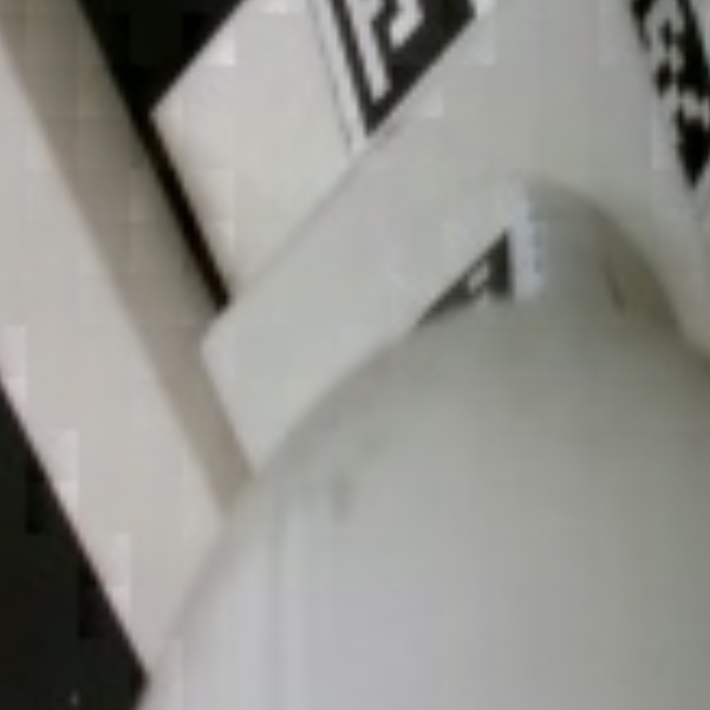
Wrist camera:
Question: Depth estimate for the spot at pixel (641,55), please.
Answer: 11.5 cm.

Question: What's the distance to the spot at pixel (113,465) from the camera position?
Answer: 16.5 cm.

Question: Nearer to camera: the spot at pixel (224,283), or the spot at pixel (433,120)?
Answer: The spot at pixel (433,120).

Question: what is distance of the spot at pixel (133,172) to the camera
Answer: 18.0 cm.

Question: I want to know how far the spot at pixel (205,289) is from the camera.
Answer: 18.7 cm.

